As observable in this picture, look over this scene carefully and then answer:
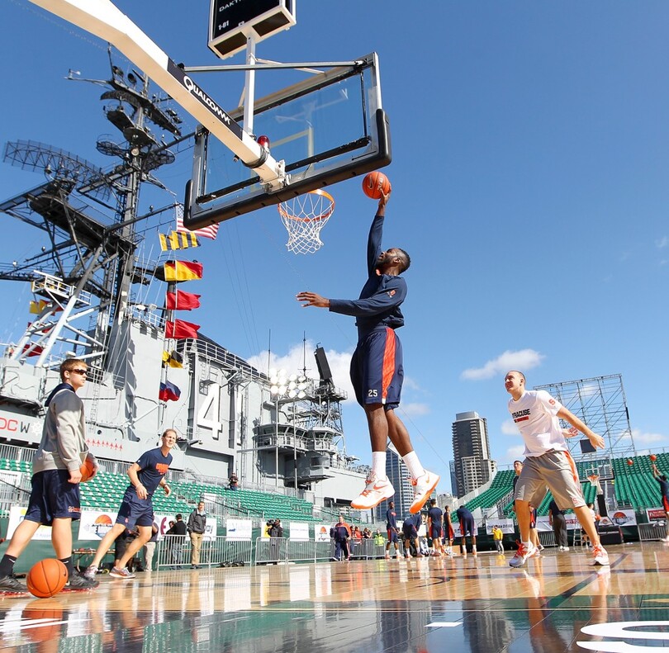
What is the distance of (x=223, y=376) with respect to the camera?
117ft

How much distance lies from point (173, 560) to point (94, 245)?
21825 mm

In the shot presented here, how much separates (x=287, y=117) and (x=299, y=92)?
354 mm

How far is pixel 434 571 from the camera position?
6.30m

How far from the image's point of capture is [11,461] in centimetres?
1820

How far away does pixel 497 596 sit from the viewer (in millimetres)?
3014

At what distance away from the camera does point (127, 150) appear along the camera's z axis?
101 ft

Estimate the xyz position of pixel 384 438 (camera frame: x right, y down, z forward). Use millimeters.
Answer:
(445, 1000, 4602)

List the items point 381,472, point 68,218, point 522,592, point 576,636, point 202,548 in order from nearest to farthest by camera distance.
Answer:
point 576,636
point 522,592
point 381,472
point 202,548
point 68,218

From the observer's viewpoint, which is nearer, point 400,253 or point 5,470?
point 400,253

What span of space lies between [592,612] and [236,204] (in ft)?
17.3

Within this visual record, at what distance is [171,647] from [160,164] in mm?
34259

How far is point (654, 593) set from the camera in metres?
2.68

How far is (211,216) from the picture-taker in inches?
246

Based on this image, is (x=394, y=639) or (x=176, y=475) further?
(x=176, y=475)

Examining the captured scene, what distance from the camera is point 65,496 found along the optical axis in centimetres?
479

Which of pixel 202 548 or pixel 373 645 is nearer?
pixel 373 645

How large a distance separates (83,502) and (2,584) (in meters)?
14.2

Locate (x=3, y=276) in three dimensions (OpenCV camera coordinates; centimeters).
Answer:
(-1903, -290, 2975)

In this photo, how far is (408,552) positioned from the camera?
17250mm

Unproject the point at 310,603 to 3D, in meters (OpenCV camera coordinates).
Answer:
(-0.15, 1.74, 3.25)

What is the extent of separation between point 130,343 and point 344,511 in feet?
66.6

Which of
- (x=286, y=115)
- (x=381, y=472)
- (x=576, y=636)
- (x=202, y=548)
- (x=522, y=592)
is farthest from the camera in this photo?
(x=202, y=548)
